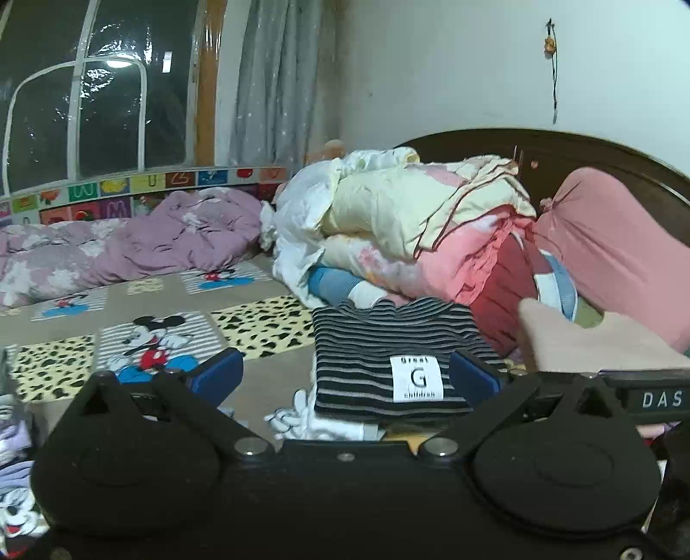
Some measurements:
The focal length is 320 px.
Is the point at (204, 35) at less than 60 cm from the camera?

No

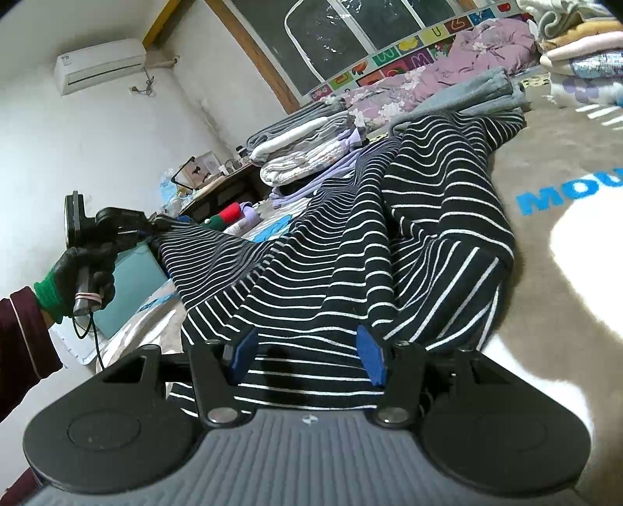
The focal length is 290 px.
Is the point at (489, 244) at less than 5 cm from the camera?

No

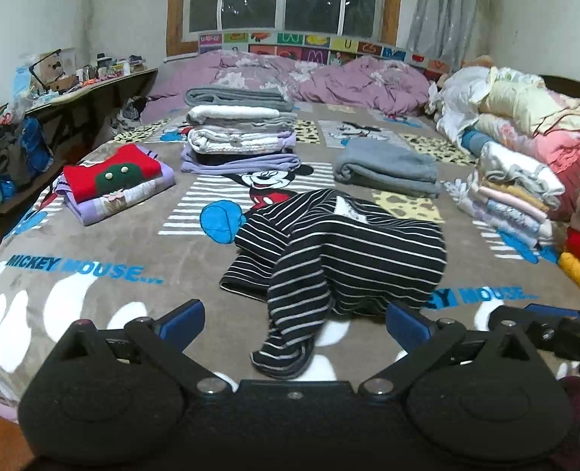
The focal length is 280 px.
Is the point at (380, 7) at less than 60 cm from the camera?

No

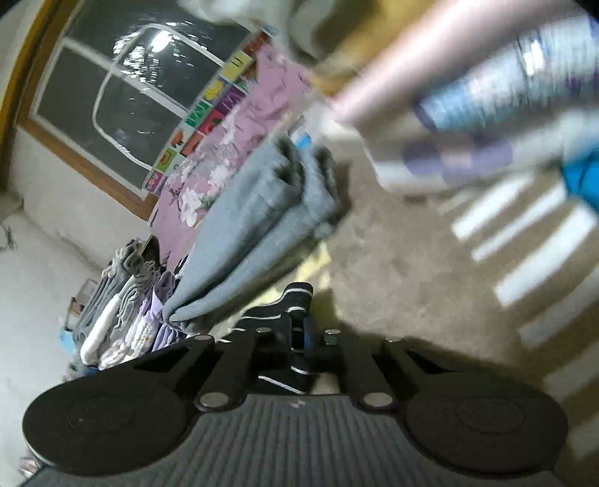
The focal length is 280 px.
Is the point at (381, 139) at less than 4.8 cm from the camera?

No

